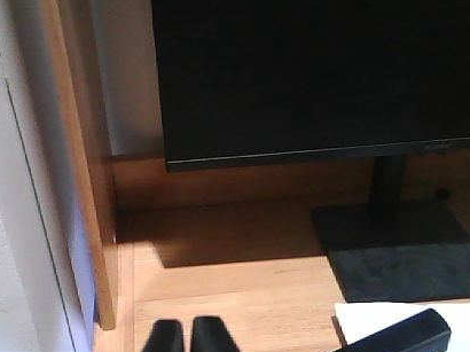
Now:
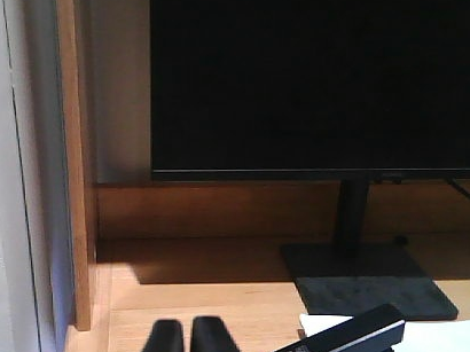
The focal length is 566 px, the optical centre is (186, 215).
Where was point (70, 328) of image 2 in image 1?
[96, 327]
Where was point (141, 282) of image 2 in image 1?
[165, 266]
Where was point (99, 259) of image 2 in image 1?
[119, 239]
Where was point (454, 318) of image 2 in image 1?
out of view
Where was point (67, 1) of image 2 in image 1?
[50, 0]
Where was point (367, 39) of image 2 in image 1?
out of view
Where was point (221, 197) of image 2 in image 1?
hidden
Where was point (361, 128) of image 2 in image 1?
[401, 100]
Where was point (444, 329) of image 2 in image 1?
out of view
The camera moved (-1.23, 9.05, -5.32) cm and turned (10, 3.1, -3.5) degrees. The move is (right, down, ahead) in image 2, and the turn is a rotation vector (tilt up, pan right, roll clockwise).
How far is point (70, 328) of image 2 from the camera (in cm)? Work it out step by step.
Same point in image 1: (96, 327)
Lens distortion: small
With the camera's turn undone = (96, 327) rotated by (-10, -3.1, 3.5) degrees = (48, 429)
Disparity in y = 429 - 328 = 101 px
Pixels from centre = 429 - 215 = 214 px
Depth = (focal length * move down - pixels from centre * move ahead) / disparity = (566 * 9.05 - 214 * (-5.32)) / 101 = (5122.3 - (-1138.48)) / 101 = 6260.78 / 101 = 62.0 cm
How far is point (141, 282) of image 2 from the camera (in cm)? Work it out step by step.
Same point in image 1: (165, 266)
Lens distortion: small
With the camera's turn undone = (165, 266) rotated by (-10, -3.1, 3.5) degrees = (127, 366)
Disparity in y = 366 - 282 = 84 px
Pixels from centre = 366 - 215 = 151 px
Depth = (focal length * move down - pixels from centre * move ahead) / disparity = (566 * 9.05 - 151 * (-5.32)) / 84 = (5122.3 - (-803.32)) / 84 = 5925.62 / 84 = 70.5 cm
